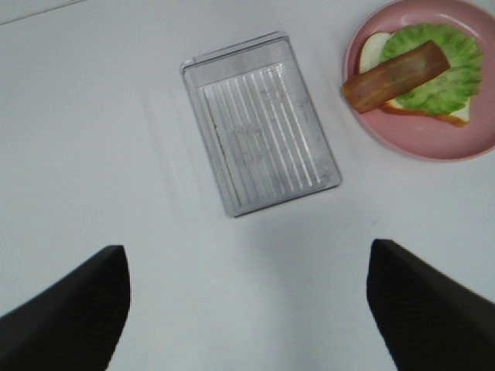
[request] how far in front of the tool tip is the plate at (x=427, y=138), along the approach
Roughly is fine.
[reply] 330 mm from the fingertips.
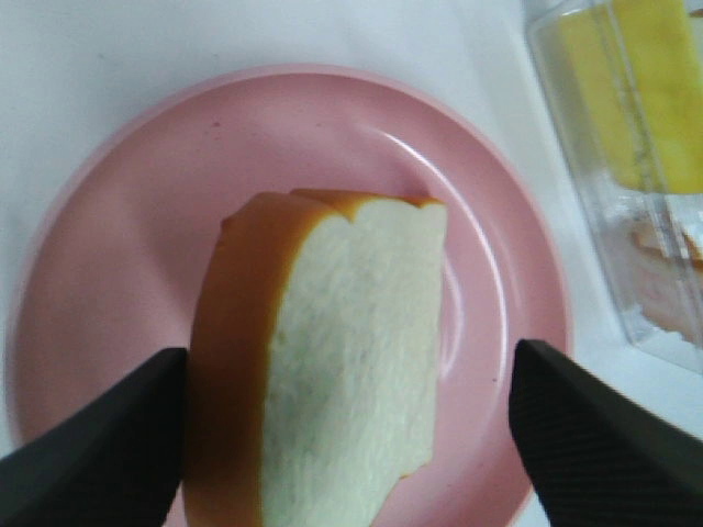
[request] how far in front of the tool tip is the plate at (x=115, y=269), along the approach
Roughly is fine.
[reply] 70 mm from the fingertips.
